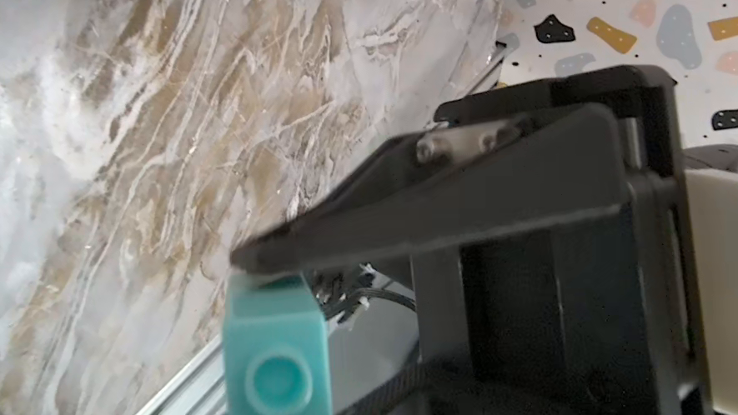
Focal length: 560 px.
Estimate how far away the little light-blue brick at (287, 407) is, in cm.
8.1
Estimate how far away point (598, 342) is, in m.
0.126
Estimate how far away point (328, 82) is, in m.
0.343
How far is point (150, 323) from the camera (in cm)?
27.7
